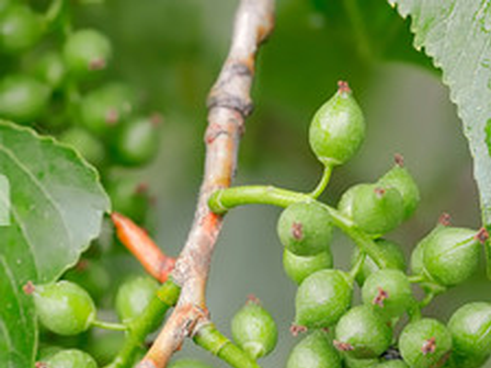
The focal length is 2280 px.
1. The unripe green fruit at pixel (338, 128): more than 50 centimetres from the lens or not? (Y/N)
N
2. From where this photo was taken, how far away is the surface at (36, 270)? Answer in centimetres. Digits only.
24.6
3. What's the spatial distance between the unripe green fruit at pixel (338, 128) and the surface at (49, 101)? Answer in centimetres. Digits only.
5.4
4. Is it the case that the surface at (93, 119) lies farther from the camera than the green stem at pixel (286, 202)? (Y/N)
Y
